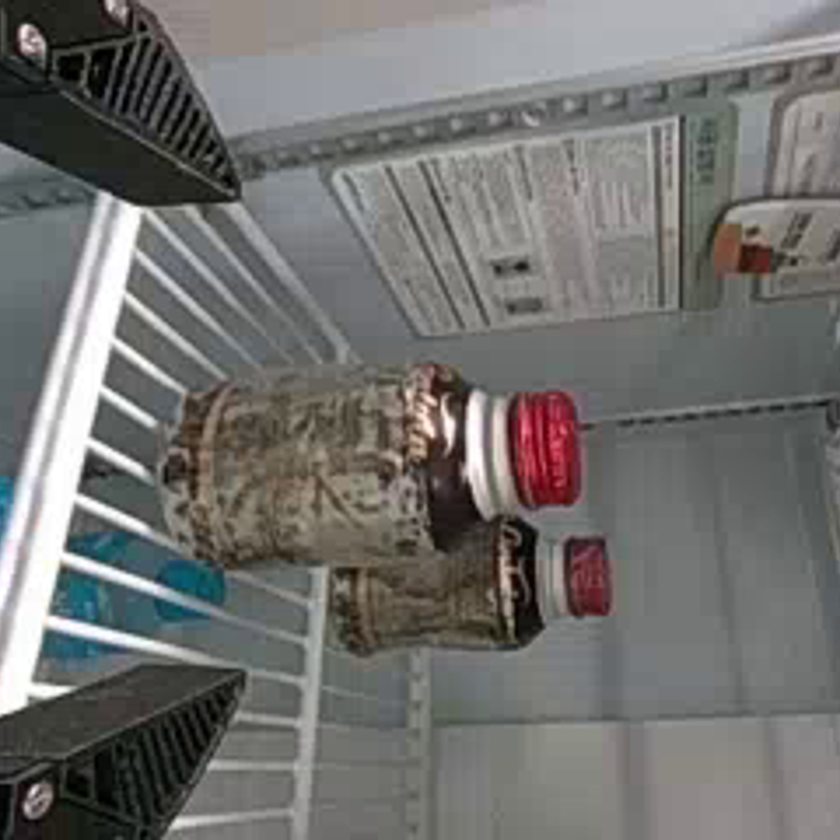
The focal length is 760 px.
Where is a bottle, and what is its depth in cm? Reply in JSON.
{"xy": [516, 579], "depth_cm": 33.9}
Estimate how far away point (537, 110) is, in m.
0.276
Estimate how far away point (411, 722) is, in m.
0.471
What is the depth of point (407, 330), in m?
0.412
